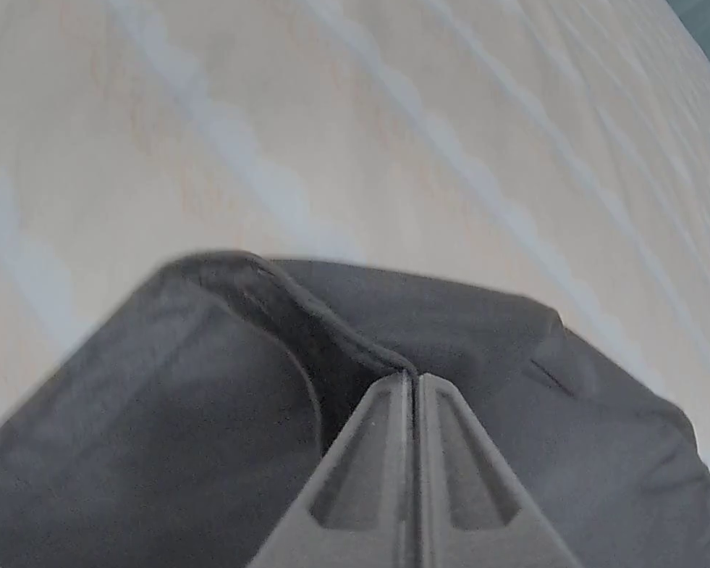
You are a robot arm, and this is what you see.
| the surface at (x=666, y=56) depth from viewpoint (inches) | 14.2 |
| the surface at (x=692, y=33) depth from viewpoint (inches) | 28.2 |
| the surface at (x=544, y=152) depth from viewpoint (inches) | 7.4 |
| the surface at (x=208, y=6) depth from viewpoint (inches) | 4.9 |
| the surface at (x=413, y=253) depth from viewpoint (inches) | 5.7 |
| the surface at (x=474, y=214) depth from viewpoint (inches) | 6.3 |
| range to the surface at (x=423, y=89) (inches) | 6.3 |
